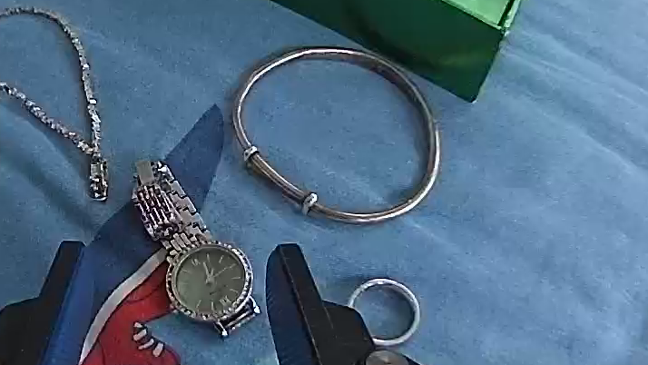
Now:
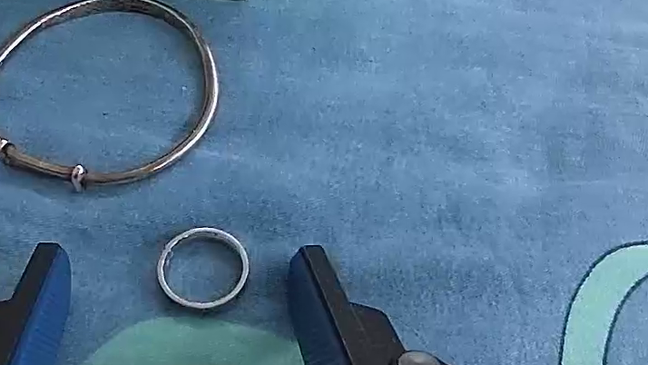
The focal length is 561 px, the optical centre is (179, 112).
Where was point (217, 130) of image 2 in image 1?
[425, 207]
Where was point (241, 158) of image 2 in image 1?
[437, 237]
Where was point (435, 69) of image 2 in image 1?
[593, 222]
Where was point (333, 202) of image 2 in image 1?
[490, 301]
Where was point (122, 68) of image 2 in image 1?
[362, 124]
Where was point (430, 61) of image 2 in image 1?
[592, 214]
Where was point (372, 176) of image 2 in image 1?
[523, 291]
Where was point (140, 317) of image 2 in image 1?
hidden
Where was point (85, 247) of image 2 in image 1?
hidden
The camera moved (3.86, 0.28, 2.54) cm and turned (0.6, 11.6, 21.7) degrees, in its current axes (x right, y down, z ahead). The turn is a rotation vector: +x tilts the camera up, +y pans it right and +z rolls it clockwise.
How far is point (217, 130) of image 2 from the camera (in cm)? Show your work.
Same point in image 1: (425, 207)
Lens distortion: too large to triangulate
Depth ≈ 14.6 cm
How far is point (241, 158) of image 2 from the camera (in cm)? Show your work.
Same point in image 1: (437, 237)
Lens distortion: too large to triangulate
Depth ≈ 14.0 cm
